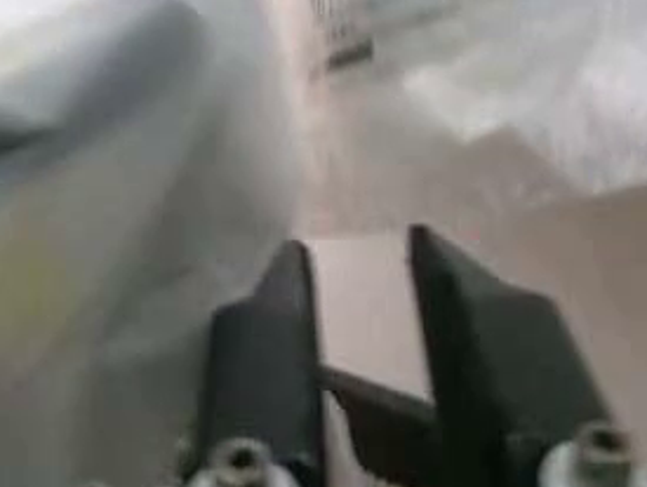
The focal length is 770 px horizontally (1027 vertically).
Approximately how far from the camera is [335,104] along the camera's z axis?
238mm

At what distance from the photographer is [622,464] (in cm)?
8.4

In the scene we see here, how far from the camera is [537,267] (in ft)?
1.10

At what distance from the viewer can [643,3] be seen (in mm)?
196

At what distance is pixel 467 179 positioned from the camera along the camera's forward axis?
0.22 meters

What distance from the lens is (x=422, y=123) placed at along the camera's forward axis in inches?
8.74

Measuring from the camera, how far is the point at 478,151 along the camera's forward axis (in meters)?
0.21

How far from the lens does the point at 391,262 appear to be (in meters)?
0.41

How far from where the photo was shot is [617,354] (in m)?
0.32
